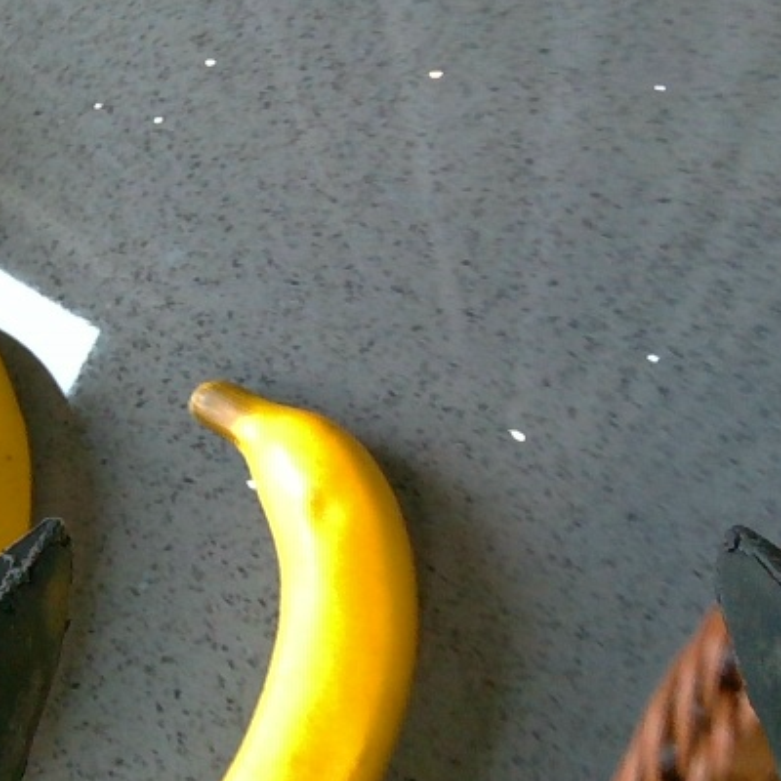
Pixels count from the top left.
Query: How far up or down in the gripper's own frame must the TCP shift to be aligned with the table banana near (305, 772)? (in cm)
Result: 12 cm down
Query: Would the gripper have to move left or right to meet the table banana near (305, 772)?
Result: left
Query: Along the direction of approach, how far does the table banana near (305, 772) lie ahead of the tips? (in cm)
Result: about 5 cm
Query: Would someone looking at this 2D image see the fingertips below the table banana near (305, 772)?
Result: no
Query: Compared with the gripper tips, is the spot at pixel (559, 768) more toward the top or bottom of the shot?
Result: bottom
